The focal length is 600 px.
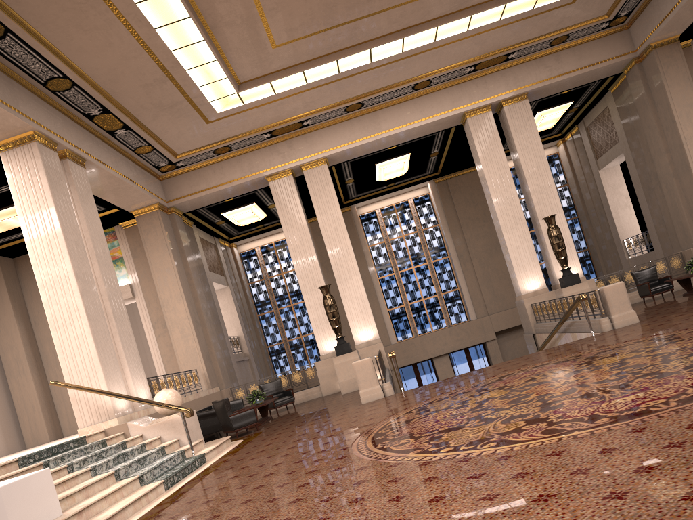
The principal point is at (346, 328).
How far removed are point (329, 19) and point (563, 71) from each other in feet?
24.9

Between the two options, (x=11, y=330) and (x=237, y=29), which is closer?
(x=237, y=29)

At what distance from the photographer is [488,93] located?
1625cm

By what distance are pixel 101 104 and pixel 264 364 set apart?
12.9 metres

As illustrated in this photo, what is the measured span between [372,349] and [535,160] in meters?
6.82

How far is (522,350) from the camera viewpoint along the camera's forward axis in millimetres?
23181

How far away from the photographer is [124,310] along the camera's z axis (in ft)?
39.5

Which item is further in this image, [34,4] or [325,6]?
[325,6]

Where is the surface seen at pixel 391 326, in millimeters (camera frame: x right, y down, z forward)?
(1757, -70, 23278)

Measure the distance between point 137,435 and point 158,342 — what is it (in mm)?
7170

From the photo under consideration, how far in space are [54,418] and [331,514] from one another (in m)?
15.1

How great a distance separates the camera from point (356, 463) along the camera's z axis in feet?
19.1

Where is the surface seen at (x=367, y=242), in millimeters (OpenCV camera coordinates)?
(856, -3470, 23954)

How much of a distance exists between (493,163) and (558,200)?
2.03 metres

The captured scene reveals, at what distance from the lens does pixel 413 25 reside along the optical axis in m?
13.1

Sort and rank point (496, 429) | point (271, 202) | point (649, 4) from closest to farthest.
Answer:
point (496, 429), point (649, 4), point (271, 202)

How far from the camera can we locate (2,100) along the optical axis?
31.4ft

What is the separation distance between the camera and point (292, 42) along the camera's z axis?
40.3 ft

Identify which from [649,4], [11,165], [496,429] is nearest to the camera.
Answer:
[496,429]

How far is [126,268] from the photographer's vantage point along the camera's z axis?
17087 millimetres

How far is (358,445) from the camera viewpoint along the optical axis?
270 inches

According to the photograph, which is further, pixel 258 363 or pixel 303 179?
pixel 258 363

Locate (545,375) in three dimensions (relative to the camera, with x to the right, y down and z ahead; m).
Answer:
(2.65, 0.62, 7.92)
